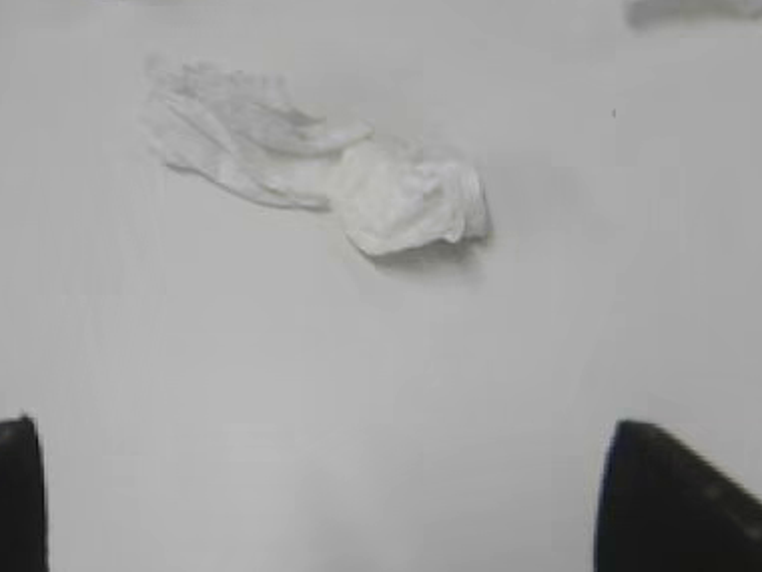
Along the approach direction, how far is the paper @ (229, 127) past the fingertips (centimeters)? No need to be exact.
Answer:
About 23 centimeters
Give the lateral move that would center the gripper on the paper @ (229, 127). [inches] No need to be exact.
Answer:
1 inch to the left
